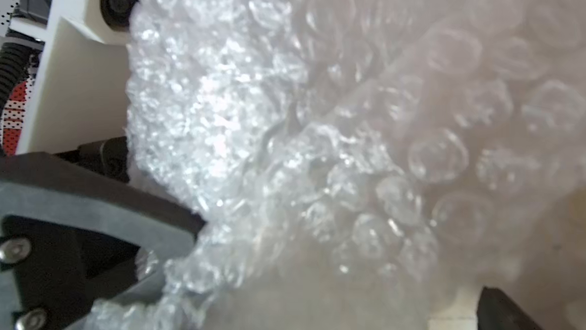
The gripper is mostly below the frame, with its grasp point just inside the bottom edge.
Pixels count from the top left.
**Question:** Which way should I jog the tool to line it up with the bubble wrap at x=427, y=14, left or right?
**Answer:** right

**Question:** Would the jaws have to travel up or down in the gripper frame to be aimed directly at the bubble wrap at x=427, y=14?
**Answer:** up

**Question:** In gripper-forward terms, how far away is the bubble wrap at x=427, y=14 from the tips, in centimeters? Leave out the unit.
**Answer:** 0.8

